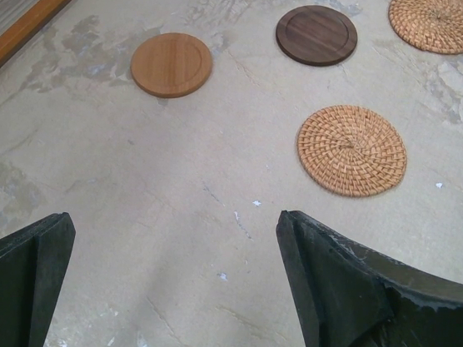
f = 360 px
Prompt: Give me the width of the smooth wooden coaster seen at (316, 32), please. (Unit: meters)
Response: 0.09 m.

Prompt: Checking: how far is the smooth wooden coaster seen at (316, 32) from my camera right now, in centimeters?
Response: 40 cm.

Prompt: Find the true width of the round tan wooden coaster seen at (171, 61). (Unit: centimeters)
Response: 9 cm.

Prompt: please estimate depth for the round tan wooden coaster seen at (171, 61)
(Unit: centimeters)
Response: 40 cm.

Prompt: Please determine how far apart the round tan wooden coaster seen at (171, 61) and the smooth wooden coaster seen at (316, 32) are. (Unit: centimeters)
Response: 17 cm.

